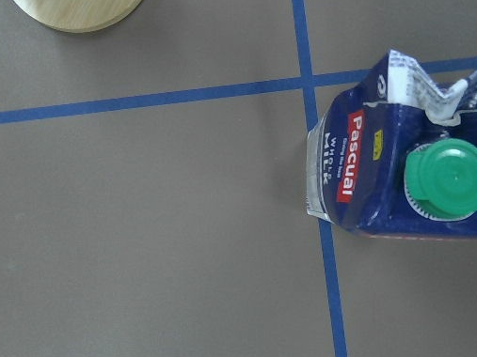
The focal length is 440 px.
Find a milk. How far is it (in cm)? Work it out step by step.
Pixel: (428, 174)
Edges: (419, 237), (422, 67)
Size in pixels = sqrt((422 - 419)**2 + (237 - 67)**2) = 170 px
Real size ~ 6.7 cm
Distance = focal length * real size / size in pixels = 440 * 6.7 / 170 = 17.3 cm
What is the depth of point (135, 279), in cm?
36.3
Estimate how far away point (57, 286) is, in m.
0.36
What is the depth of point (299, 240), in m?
0.36
